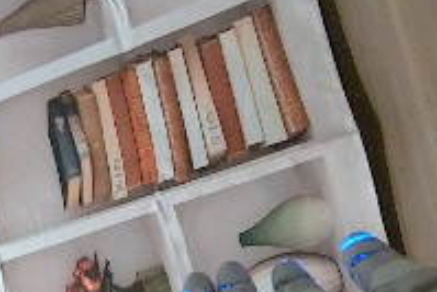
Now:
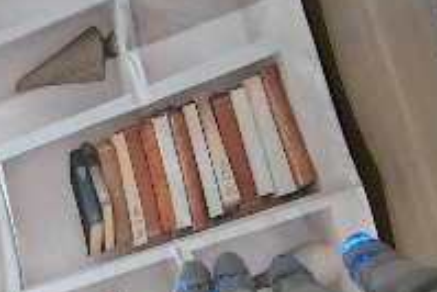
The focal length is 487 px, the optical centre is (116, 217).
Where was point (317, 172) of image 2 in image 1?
[310, 119]
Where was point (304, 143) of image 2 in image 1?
[297, 89]
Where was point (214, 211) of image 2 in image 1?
[198, 163]
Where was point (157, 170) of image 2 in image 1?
[139, 119]
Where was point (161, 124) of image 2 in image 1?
[144, 69]
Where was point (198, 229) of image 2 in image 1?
[182, 181]
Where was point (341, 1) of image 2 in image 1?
out of view
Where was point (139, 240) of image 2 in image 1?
[118, 194]
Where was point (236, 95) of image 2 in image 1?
[225, 38]
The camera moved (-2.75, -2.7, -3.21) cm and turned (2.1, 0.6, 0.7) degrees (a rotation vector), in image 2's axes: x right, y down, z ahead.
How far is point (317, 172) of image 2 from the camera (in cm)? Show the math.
Match in image 1: (310, 119)
Lens distortion: small, but non-square pixels can throw off triangulation
Depth by eye ≈ 49.2 cm
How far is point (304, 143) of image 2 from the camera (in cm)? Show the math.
Match in image 1: (297, 89)
Lens distortion: small, but non-square pixels can throw off triangulation
Depth by eye ≈ 50.0 cm
